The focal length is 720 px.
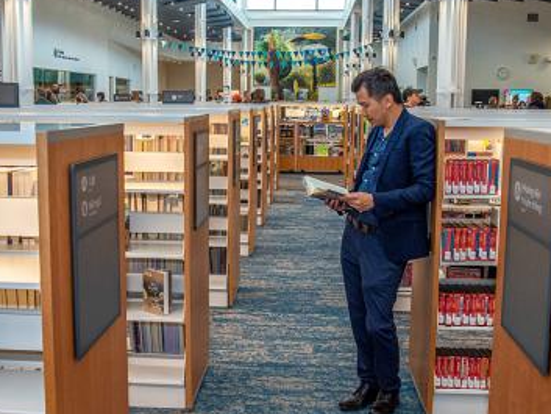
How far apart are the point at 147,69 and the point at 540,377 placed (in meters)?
13.0

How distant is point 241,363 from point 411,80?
25831mm

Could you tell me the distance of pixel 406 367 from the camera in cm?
480

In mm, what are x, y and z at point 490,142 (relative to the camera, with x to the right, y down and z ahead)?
(1828, -545, 6110)

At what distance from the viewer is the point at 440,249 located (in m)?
3.94

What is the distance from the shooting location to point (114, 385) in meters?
2.66

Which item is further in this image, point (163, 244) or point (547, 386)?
point (163, 244)

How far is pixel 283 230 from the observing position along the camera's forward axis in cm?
987

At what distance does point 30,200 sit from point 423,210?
2.02m

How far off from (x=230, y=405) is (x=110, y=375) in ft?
5.61

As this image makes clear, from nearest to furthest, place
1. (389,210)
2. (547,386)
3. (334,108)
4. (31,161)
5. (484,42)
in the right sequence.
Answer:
(547,386) → (31,161) → (389,210) → (334,108) → (484,42)

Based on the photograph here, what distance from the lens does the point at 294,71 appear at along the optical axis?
105ft

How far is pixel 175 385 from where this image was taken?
4086mm

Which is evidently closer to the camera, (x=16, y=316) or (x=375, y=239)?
(x=16, y=316)

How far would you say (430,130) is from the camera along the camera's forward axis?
3.58 m

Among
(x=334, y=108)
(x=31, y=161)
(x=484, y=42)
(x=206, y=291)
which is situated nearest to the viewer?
(x=31, y=161)

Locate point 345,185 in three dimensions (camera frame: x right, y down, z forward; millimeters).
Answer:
(1401, -439, 14346)

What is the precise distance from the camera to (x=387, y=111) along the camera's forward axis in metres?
3.62

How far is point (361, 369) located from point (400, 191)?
3.68 feet

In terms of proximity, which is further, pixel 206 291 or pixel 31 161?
pixel 206 291

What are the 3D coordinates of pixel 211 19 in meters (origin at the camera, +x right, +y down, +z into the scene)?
(-2.89, -8.47, 32.16)

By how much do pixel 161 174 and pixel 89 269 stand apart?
11.5 ft

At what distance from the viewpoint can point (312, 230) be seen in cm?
989
